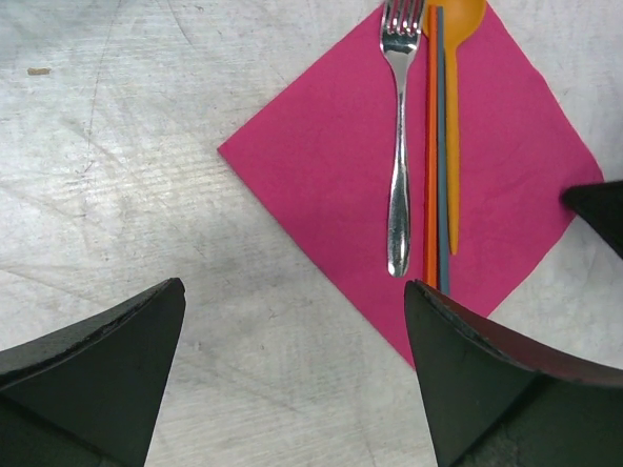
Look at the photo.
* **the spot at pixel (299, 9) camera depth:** 245 millimetres
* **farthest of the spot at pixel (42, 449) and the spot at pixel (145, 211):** the spot at pixel (145, 211)
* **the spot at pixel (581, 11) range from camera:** 293 millimetres
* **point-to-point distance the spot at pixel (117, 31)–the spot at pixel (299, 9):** 103 millimetres
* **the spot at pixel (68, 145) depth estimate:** 219 millimetres
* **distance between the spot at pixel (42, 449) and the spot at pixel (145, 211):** 172 millimetres
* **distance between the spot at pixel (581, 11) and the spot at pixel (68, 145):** 347 millimetres
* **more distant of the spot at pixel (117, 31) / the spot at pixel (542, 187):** the spot at pixel (542, 187)
